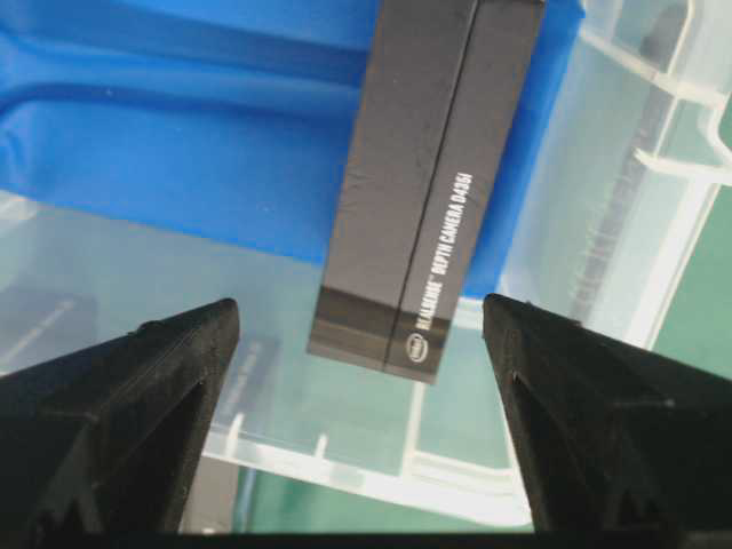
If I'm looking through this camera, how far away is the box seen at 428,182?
about 257 mm
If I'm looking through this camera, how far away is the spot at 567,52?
about 316 mm
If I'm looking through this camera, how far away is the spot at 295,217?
about 361 mm
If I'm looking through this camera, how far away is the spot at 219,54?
about 337 mm
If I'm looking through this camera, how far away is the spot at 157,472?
about 123 mm
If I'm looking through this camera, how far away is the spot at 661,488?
about 82 mm
